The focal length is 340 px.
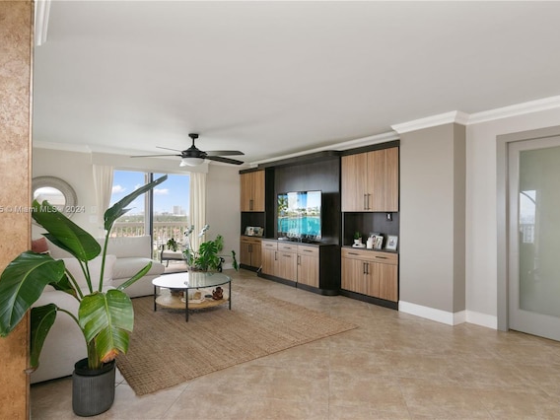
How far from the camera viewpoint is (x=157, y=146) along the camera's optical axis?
6.24m

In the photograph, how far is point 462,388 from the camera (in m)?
2.67

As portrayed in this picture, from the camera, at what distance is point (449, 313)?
13.7 ft

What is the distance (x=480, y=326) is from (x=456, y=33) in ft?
11.1

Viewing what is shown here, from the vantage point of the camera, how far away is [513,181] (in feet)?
13.1

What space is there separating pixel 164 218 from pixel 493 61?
6540mm

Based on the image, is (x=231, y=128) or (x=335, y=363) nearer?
(x=335, y=363)

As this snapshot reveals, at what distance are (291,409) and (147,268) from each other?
1391 millimetres

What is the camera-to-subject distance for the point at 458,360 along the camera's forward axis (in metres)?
3.18

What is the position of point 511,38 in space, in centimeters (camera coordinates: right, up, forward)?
(159, 117, 238)

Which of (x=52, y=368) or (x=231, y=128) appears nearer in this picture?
(x=52, y=368)

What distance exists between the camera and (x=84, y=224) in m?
6.26

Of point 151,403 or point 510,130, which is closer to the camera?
point 151,403

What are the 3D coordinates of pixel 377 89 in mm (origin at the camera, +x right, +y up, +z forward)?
(937, 1168, 3336)

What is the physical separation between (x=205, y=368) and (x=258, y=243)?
467cm

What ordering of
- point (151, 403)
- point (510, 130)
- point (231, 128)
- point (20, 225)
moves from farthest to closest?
point (231, 128) > point (510, 130) > point (151, 403) > point (20, 225)

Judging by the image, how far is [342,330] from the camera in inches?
153

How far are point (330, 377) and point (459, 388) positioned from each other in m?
0.98

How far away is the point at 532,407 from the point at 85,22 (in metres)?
3.97

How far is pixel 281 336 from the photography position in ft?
12.2

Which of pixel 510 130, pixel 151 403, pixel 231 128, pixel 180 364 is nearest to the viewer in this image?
pixel 151 403

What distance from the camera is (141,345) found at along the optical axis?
340 cm

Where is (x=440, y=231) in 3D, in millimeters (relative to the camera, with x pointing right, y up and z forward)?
(1978, -263, 4278)
